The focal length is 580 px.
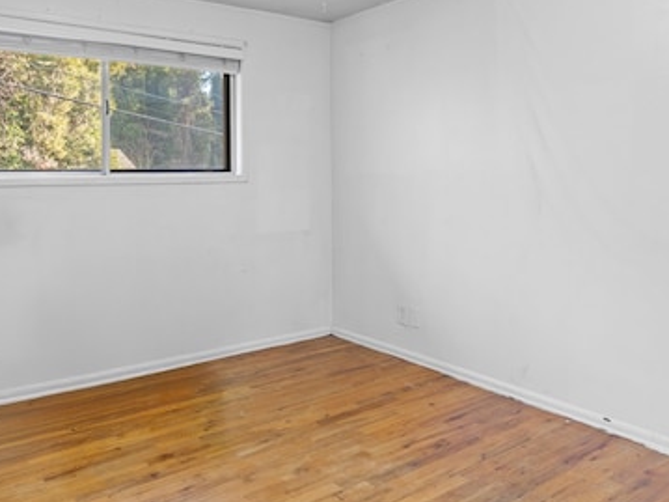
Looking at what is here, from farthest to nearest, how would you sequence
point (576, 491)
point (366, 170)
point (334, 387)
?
1. point (366, 170)
2. point (334, 387)
3. point (576, 491)

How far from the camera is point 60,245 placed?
123 inches

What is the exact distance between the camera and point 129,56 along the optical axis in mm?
3310

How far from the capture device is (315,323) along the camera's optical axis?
444cm

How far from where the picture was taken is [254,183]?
3967 millimetres

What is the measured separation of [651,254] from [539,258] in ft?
1.77

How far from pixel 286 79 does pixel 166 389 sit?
7.40 ft

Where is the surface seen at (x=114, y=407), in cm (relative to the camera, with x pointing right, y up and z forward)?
(-117, -83, 301)

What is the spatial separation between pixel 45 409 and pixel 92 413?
262mm

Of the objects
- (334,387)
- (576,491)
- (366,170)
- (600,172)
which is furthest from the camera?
(366,170)

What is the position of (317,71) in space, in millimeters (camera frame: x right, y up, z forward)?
(-135, 1348, 4240)

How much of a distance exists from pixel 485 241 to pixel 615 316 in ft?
2.51

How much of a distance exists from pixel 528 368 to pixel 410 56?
199 cm

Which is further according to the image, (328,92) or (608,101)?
(328,92)

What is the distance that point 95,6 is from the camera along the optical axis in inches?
122

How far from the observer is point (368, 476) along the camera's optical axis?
2.47m

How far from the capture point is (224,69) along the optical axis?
3.75 metres

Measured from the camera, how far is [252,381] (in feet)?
11.4

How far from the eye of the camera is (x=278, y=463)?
253cm

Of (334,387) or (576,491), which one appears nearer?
(576,491)

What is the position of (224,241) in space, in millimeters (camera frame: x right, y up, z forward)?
(-757, 66, 3854)

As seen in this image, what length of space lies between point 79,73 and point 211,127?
0.97 m

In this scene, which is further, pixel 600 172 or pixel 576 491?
pixel 600 172
